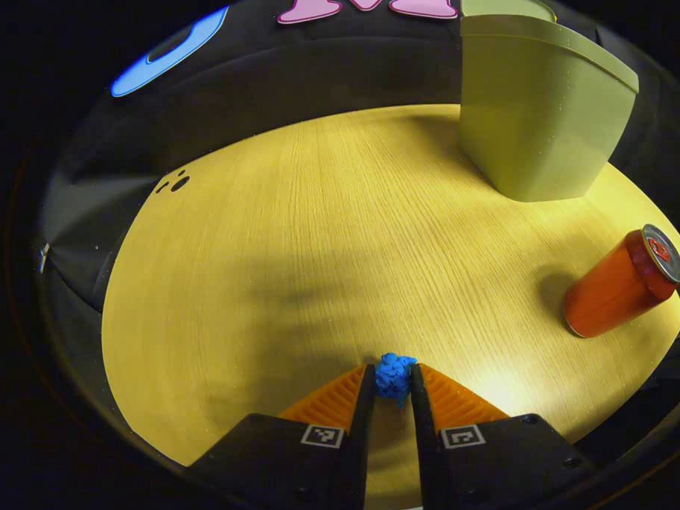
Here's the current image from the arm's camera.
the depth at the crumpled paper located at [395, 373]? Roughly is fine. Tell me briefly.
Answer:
Roughly 124 millimeters from the viewpoint.
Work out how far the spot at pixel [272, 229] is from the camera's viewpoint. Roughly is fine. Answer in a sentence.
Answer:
It's roughly 252 millimeters from the lens.
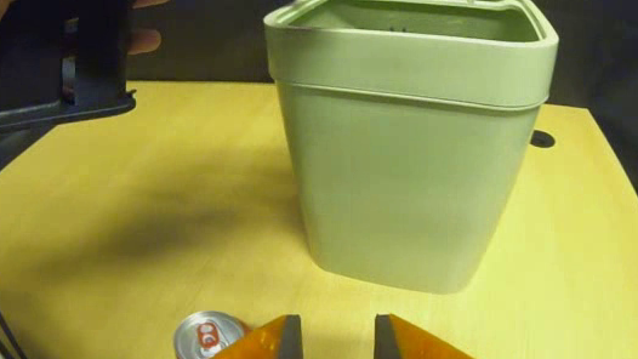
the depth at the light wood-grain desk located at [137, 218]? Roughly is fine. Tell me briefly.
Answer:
Roughly 477 millimeters from the viewpoint.
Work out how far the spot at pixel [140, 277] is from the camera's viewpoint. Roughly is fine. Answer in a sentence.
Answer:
It's roughly 396 millimeters from the lens.
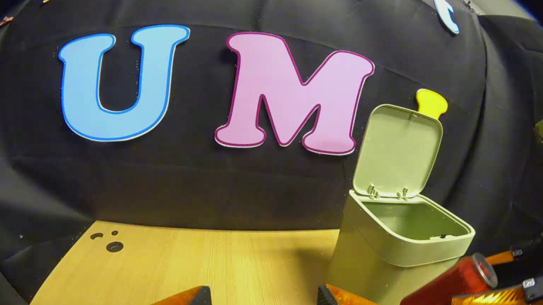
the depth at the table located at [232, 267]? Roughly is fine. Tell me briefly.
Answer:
Roughly 473 millimeters from the viewpoint.
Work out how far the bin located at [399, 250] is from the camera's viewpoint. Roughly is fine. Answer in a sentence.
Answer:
It's roughly 233 millimeters from the lens.
